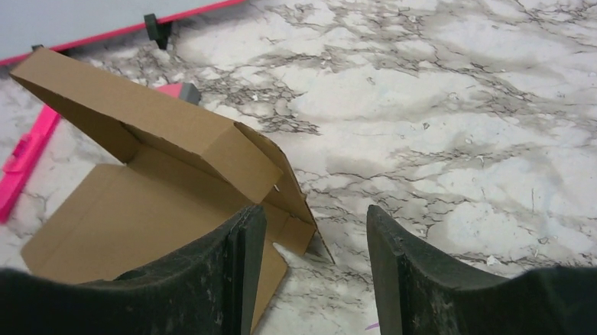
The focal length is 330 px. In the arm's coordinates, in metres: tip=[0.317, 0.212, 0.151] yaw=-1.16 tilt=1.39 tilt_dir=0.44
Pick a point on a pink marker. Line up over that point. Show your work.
Pink marker: at (22, 165)
Going straight down, the gripper lands at: (345, 276)
Offset right in the image ≈ -0.348 m
Offset up in the image ≈ 0.124 m
Image right, in the arm's axes = (cos(yaw), sin(yaw)) = (cos(-1.16), sin(-1.16)) = (0.399, -0.917)
Image up, in the arm's axes = (-sin(yaw), cos(yaw)) = (0.917, 0.399)
Move = offset right · image right + offset up · image up = -0.348 · (0.399, -0.917) + 0.124 · (0.917, 0.399) = (-0.025, 0.369) m
New position = tip + move = (0.317, 0.212) + (-0.025, 0.369) = (0.292, 0.581) m
Distance to move = √((-0.025)² + 0.369²) = 0.370 m
Already lined up (within 0.02 m)? 0.370 ≥ 0.02, so no
